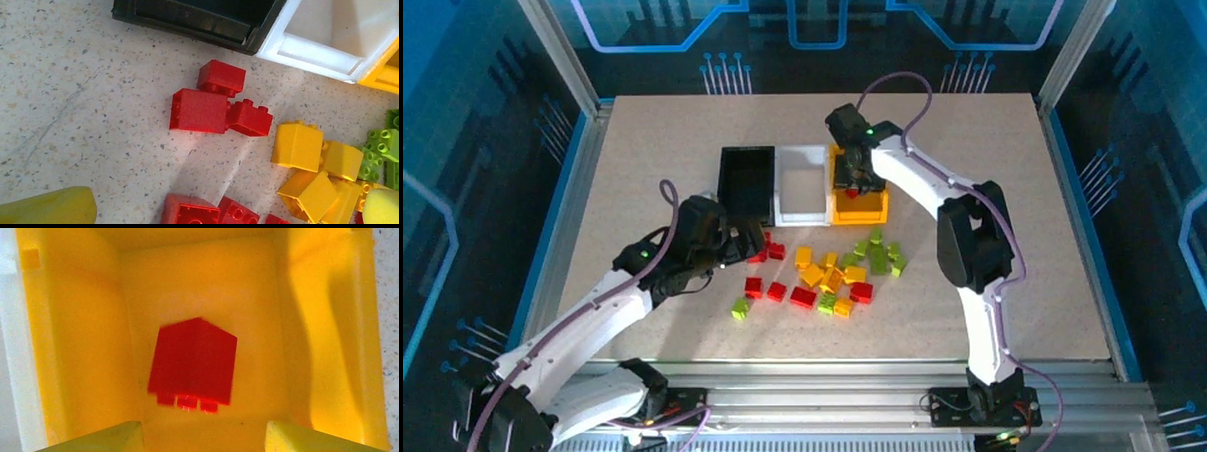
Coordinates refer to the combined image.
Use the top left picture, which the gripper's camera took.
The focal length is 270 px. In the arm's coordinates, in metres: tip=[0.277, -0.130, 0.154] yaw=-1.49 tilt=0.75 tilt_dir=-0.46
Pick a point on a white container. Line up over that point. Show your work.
White container: at (351, 3)
Going straight down, the gripper lands at: (153, 167)
Error right in the image ≈ 0.198 m
Error up in the image ≈ 0.172 m
Image right, in the arm's axes = (cos(yaw), sin(yaw)) = (cos(-1.49), sin(-1.49)) = (0.081, -0.997)
Image up, in the arm's axes = (-sin(yaw), cos(yaw)) = (0.997, 0.081)
Move = error right × image right + error up × image up = 0.198 × (0.081, -0.997) + 0.172 × (0.997, 0.081) = (0.188, -0.183) m
New position = tip + move = (0.277, -0.130) + (0.188, -0.183) = (0.465, -0.313) m
Length of the move = √(0.188² + (-0.183)²) = 0.262 m
Lined up before moving (within 0.02 m)? 0.262 ≥ 0.02, so no
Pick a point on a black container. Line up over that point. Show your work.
Black container: at (204, 10)
Going straight down, the gripper lands at: (153, 167)
Error right in the image ≈ 0.025 m
Error up in the image ≈ 0.120 m
Image right, in the arm's axes = (cos(yaw), sin(yaw)) = (cos(-1.49), sin(-1.49)) = (0.081, -0.997)
Image up, in the arm's axes = (-sin(yaw), cos(yaw)) = (0.997, 0.081)
Move = error right × image right + error up × image up = 0.025 × (0.081, -0.997) + 0.120 × (0.997, 0.081) = (0.122, -0.015) m
New position = tip + move = (0.277, -0.130) + (0.122, -0.015) = (0.399, -0.145) m
Length of the move = √(0.122² + (-0.015)²) = 0.123 m
Lined up before moving (within 0.02 m)? 0.123 ≥ 0.02, so no
